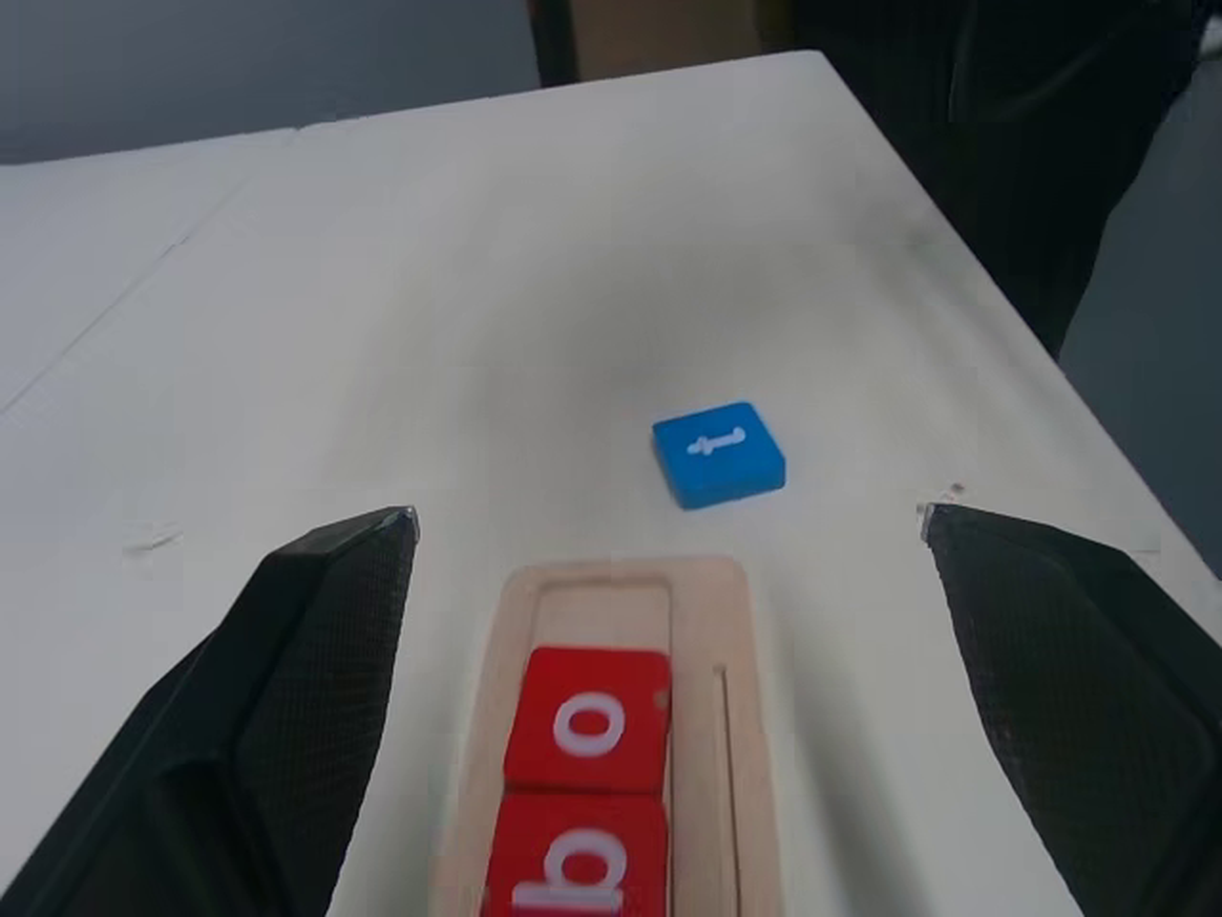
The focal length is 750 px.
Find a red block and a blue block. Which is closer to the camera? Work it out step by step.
Red block: pixel (592, 721), depth ≈ 14.9 cm
Blue block: pixel (718, 453), depth ≈ 21.4 cm
Compare the depths: 14.9 < 21.4
Answer: red block
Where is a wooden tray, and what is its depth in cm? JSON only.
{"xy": [684, 610], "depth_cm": 17.6}
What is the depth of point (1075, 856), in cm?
7.4
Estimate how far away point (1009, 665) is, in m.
0.084
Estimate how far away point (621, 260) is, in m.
0.330
